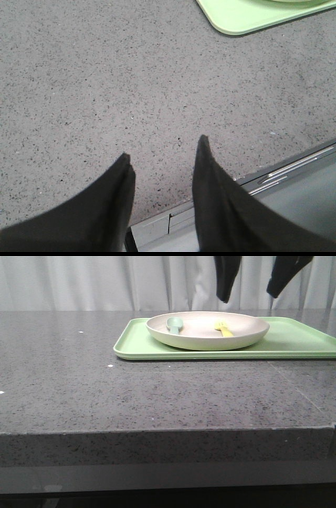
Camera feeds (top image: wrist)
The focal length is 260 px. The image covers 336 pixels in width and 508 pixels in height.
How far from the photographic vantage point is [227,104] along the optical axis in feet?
0.993

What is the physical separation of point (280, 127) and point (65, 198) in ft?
0.779

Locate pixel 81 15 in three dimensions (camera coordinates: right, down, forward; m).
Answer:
(-0.126, -0.143, 0.374)

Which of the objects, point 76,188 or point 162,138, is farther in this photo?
point 162,138

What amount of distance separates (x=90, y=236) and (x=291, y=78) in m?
0.317

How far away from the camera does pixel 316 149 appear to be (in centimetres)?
27.9

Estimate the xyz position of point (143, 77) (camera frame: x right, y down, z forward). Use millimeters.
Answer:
(-32, -47, 322)

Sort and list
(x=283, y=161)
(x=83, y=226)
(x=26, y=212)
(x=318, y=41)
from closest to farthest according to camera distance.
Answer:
(x=83, y=226) → (x=26, y=212) → (x=283, y=161) → (x=318, y=41)

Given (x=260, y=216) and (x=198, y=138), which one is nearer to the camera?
(x=260, y=216)

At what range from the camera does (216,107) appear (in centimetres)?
30.1

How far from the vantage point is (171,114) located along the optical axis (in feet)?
0.975

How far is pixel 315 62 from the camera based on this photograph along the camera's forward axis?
1.087ft

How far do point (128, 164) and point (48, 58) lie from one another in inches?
11.14

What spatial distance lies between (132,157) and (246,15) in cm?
25.7

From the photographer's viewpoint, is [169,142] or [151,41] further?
[151,41]

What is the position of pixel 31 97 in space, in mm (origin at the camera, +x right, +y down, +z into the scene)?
(-163, -20, 309)

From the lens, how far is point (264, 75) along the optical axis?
32.3cm

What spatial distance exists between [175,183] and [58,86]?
18.3cm

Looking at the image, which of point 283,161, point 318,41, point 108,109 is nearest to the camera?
point 283,161

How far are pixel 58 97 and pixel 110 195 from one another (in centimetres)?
25.6

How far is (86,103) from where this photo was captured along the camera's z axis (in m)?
0.304

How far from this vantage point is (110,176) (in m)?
0.095

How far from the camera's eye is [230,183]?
9.1 centimetres
